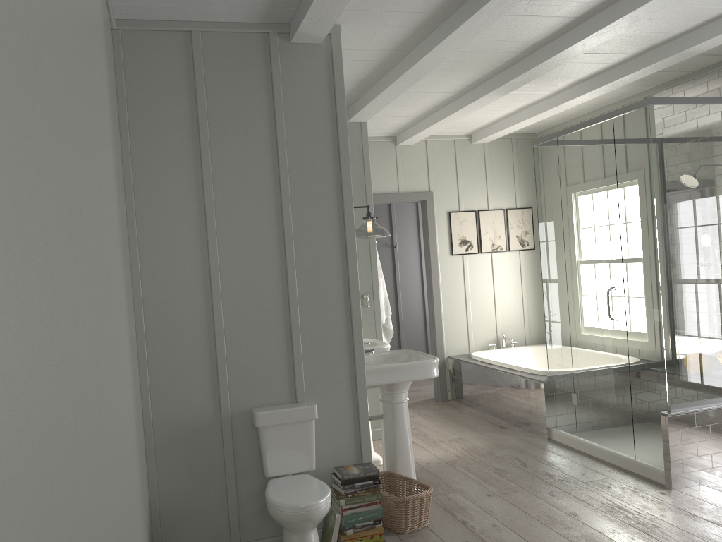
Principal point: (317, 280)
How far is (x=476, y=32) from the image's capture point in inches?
132

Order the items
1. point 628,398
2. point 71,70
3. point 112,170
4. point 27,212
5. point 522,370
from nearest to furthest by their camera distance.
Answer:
point 27,212 → point 71,70 → point 112,170 → point 628,398 → point 522,370

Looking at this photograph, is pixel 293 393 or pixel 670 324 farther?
pixel 670 324

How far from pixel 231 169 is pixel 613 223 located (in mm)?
2568

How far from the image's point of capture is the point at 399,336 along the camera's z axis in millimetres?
7828

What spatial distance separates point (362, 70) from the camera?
13.7 ft

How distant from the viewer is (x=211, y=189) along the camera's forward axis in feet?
10.5

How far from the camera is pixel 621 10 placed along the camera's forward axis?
3.29 metres

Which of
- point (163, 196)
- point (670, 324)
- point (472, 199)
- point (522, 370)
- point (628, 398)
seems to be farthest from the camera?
point (472, 199)

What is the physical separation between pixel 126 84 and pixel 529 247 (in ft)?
16.3

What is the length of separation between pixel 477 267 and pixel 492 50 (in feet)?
10.0

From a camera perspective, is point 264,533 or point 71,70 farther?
point 264,533

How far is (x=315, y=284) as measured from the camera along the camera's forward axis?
10.9ft

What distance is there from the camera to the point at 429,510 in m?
3.70

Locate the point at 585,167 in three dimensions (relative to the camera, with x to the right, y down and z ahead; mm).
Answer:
(1868, -787, 4339)

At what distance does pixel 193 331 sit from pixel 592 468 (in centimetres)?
287

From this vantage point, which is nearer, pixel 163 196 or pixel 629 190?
pixel 163 196

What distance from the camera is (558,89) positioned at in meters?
5.03

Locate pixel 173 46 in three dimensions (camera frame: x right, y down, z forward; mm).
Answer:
(-729, -1182, 3153)

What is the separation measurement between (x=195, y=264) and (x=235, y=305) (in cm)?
29

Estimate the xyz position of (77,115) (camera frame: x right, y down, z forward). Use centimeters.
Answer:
(-49, -33, 126)

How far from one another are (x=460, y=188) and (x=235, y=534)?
4504 mm

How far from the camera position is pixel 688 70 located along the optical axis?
187 inches
